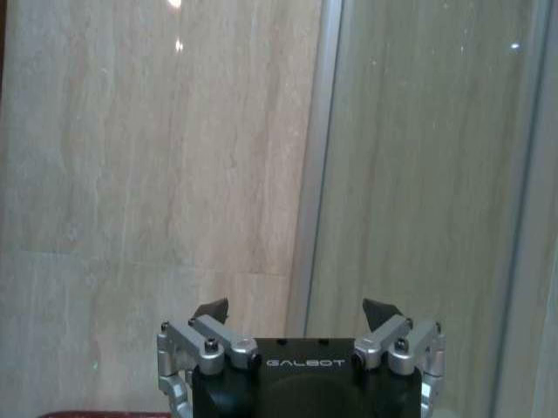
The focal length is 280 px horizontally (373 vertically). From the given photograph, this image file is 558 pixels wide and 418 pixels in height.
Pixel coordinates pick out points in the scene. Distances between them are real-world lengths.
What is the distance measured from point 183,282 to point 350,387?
472mm

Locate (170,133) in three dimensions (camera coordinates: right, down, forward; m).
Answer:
(-0.205, -0.107, 0.508)

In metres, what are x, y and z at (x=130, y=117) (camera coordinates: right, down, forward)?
(-0.267, -0.123, 0.487)

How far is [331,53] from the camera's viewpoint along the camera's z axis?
1.832ft

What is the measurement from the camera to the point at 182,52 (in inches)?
19.91

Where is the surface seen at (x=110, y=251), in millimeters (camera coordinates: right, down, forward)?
(-306, 51, 492)

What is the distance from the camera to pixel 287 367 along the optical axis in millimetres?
124

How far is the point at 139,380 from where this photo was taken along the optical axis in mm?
522

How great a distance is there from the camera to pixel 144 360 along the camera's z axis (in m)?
0.522

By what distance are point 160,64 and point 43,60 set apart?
0.571ft

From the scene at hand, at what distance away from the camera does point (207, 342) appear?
12.6cm

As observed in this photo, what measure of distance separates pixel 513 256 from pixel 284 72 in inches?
17.63

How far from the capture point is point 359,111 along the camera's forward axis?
1.775ft

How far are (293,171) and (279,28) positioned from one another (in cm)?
21.4

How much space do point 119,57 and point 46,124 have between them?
0.140 meters

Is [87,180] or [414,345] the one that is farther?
[87,180]

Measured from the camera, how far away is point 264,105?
0.557 meters

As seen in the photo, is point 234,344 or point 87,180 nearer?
point 234,344

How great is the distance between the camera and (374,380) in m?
0.120

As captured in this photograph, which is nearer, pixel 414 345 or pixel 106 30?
pixel 414 345

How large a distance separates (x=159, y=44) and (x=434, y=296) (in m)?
0.515
